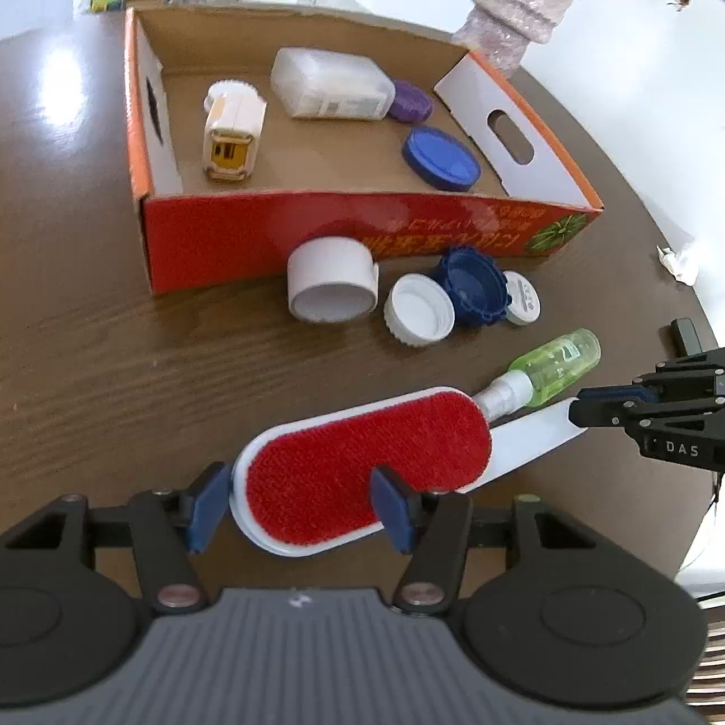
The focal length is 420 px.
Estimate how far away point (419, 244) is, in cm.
23.1
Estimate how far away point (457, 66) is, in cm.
32.3
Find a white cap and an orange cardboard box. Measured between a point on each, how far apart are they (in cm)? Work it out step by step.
White cap: at (418, 311), depth ≈ 22.4 cm
Orange cardboard box: at (322, 177), depth ≈ 26.1 cm
Difference across the image ≈ 11.0 cm
Depth difference = 26.1 - 22.4 = 3.7 cm
Total distance = √(difference across the image² + depth difference²) = √(11.0² + 3.7²) = 11.6 cm
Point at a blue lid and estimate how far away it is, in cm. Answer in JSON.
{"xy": [440, 159], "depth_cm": 28.6}
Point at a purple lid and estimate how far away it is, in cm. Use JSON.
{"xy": [412, 106], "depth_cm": 29.9}
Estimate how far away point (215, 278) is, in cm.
20.5
